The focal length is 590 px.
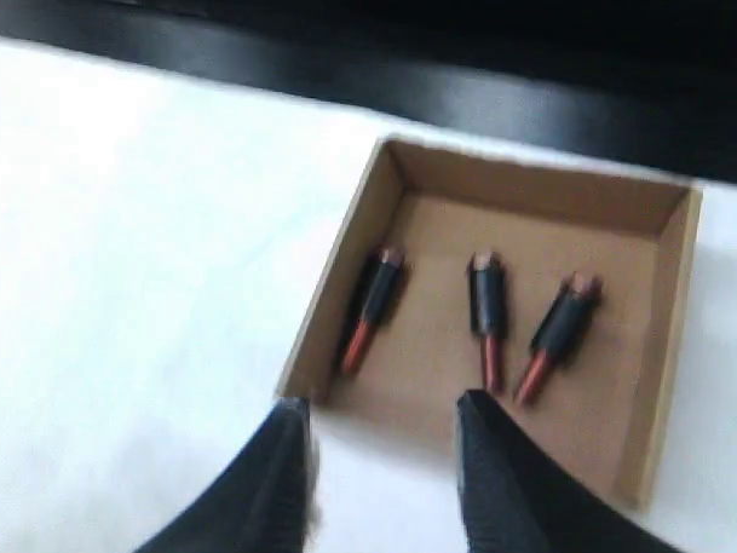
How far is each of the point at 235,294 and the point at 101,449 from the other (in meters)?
0.118

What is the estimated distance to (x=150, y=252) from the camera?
16.44 inches

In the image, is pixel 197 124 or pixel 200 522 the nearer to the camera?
pixel 200 522

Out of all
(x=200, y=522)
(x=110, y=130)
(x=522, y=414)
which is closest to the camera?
(x=200, y=522)

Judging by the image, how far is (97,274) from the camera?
0.416 m

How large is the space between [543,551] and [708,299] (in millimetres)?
319

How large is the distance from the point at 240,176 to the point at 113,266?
11.0cm

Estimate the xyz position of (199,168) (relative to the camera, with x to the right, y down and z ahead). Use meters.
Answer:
(-0.129, -0.082, 0.451)

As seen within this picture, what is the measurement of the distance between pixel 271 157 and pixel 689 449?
0.325 m

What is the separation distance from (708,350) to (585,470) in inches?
3.83

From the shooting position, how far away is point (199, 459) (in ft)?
1.124

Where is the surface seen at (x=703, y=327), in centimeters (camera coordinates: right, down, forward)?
(18.8, 2.8, 33.5)

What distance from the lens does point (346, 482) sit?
32.4cm

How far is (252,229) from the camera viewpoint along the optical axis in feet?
1.360

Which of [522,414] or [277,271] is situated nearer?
[522,414]

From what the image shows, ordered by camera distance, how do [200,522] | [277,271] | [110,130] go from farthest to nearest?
1. [110,130]
2. [277,271]
3. [200,522]

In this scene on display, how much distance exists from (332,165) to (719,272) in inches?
10.18

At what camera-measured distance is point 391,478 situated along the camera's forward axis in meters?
0.321

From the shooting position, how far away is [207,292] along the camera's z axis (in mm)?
395

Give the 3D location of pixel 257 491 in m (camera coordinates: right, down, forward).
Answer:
(-0.016, 0.031, 0.087)

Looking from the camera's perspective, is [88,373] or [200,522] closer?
[200,522]

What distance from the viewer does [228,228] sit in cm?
41.8

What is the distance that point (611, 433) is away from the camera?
31.6cm
